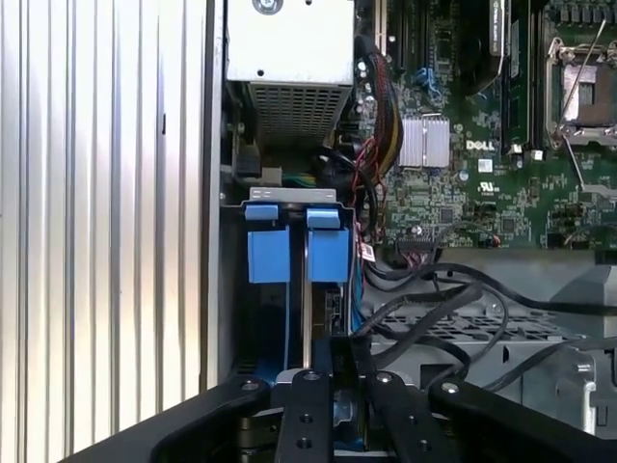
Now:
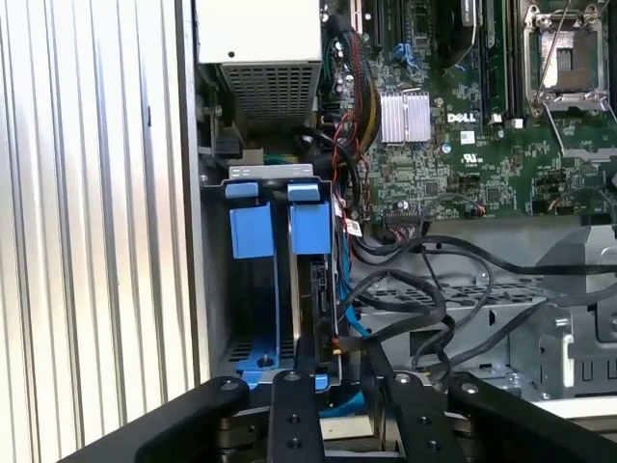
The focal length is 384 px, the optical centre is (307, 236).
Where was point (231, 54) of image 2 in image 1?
[261, 73]
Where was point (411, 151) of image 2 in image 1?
[427, 176]
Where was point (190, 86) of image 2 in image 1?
[216, 103]
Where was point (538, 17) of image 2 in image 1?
[562, 50]
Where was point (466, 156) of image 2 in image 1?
[482, 185]
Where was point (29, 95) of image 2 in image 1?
[44, 95]
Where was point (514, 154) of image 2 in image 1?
[531, 185]
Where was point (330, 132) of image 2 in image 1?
[349, 154]
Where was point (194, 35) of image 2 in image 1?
[224, 51]
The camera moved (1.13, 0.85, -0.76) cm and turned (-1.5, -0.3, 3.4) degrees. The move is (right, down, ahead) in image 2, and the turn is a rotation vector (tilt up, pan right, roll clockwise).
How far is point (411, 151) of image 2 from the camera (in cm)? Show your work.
Same point in image 1: (427, 176)
Lens distortion: small
Without the rotation = (427, 176) rotated by (1.5, 0.3, -3.4) degrees = (426, 158)
Parallax in x = 426 − 411 = 15 px
Pixels from centre = 426 − 307 = 119 px
Depth = (focal length × move right − pixels from centre × move ahead) / parallax = (384 × 1.13 − 119 × (-0.76)) / 15 = (433.92 − (-90.44)) / 15 = 524.36 / 15 = 35.0 cm
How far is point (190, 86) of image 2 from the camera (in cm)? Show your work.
Same point in image 1: (216, 103)
Lens distortion: small
Without the rotation = (216, 103) rotated by (1.5, 0.3, -3.4) degrees = (209, 97)
Parallax in x = 209 − 190 = 19 px
Pixels from centre = 209 − 307 = -98 px
Depth = (focal length × move right − pixels from centre × move ahead) / parallax = (384 × 1.13 − (-98) × (-0.76)) / 19 = (433.92 − 74.48) / 19 = 359.44 / 19 = 18.9 cm
